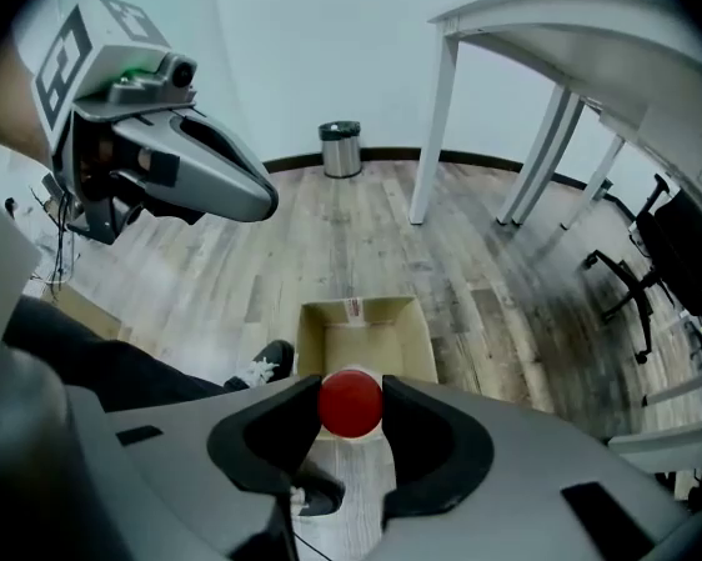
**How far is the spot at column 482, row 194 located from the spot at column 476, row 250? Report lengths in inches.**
21.1

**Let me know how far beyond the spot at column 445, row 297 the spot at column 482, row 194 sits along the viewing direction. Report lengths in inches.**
13.5

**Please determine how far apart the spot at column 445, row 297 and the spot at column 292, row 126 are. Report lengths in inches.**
51.9

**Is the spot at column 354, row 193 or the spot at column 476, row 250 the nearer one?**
spot at column 476, row 250

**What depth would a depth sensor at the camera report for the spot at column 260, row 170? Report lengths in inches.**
4.4

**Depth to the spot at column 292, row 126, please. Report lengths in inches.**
39.2

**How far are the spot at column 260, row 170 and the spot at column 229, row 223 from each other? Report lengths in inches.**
41.3

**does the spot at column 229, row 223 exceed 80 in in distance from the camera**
No.

